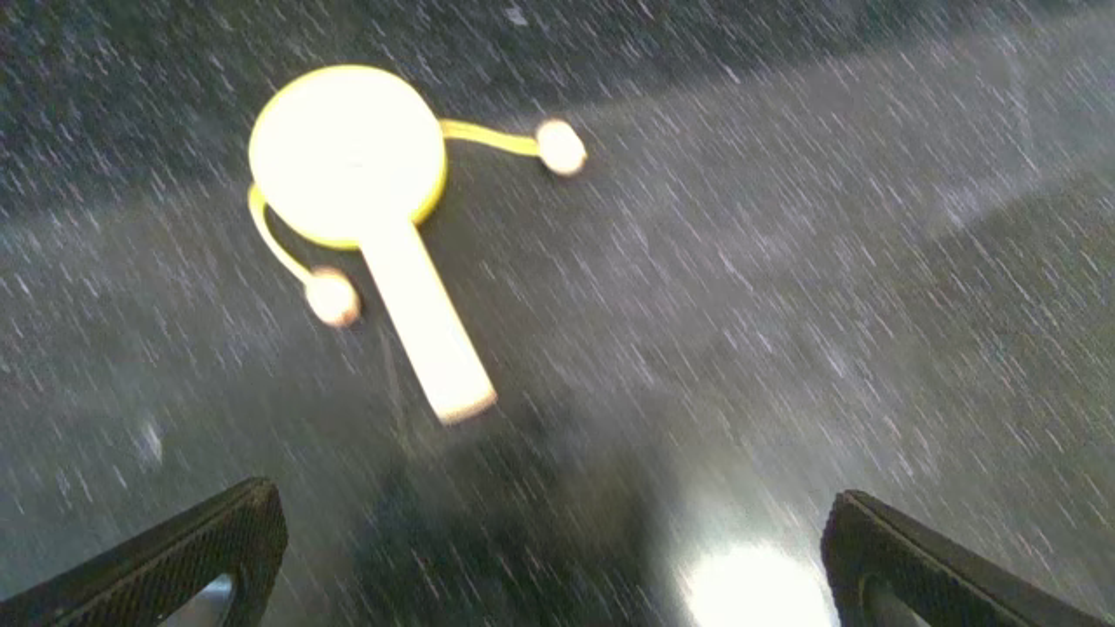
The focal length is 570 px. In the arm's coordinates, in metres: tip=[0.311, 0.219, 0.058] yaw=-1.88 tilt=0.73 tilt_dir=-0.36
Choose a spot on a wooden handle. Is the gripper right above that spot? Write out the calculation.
Wooden handle: pixel (439, 349)
Going straight down, the gripper lands at: (547, 481)
Gap right in the image ≈ -0.027 m
Gap up in the image ≈ 0.030 m
Image right, in the arm's axes = (cos(yaw), sin(yaw)) = (cos(-1.88), sin(-1.88)) = (-0.304, -0.953)
Image up, in the arm's axes = (-sin(yaw), cos(yaw)) = (0.953, -0.304)
Move = gap right × image right + gap up × image up = -0.027 × (-0.304, -0.953) + 0.030 × (0.953, -0.304) = (0.037, 0.017) m
Goal = tip + move = (0.311, 0.219) + (0.037, 0.017) = (0.348, 0.236) m
Length of the move = √(0.037² + 0.017²) = 0.041 m
Lined up (within 0.02 m)? 0.041 ≥ 0.02, so no
